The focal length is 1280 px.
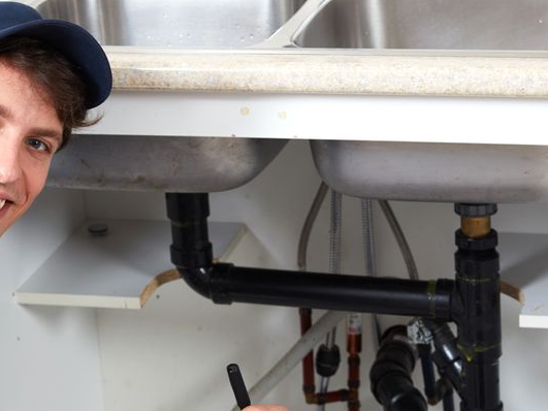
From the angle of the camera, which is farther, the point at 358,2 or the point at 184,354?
the point at 184,354

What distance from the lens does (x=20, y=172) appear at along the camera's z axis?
1266 mm

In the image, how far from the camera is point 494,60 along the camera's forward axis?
1.51 meters

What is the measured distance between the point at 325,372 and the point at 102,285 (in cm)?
42

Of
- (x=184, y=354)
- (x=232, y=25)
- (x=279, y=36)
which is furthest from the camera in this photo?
(x=184, y=354)

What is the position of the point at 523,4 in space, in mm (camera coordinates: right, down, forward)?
(372, -300, 1948)

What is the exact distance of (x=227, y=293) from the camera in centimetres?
205

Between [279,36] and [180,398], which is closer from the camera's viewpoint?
[279,36]

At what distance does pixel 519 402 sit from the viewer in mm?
2308

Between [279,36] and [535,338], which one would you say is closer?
[279,36]

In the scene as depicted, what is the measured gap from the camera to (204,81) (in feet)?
5.04

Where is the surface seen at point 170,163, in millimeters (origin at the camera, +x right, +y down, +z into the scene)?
(-140, -57, 1727)

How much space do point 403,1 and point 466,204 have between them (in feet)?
1.15

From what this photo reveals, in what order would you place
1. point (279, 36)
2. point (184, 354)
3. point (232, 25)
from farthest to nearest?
point (184, 354) > point (232, 25) > point (279, 36)

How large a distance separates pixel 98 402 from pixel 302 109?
1.11m

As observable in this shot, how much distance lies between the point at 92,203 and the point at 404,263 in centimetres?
58

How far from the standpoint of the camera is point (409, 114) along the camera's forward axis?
1.53 meters

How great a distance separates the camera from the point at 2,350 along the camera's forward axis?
1.99m

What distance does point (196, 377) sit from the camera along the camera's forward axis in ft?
7.99

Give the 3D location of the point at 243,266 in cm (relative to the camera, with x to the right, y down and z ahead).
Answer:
(-5, 10, 217)

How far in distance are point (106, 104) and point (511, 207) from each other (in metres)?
0.86

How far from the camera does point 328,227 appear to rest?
2268 mm

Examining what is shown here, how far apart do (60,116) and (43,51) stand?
0.08 m
